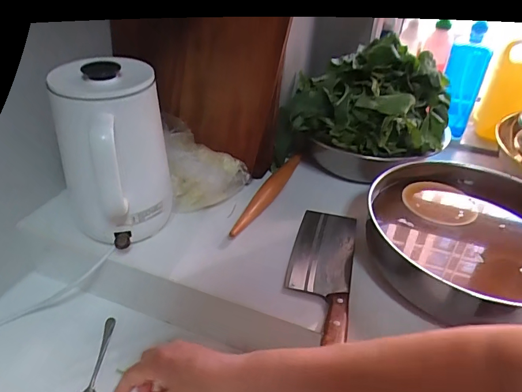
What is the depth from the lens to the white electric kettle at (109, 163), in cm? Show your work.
Edges: (89, 58), (126, 247)
Actual size across the view ≈ 27.5 cm
Size in pixels = √((126 − 89)² + (247 − 58)²) = 193 px
Focal length ≈ 400 px
Distance = focal length × actual size ÷ size in pixels = 400 × 27.5 ÷ 193 = 57.0 cm
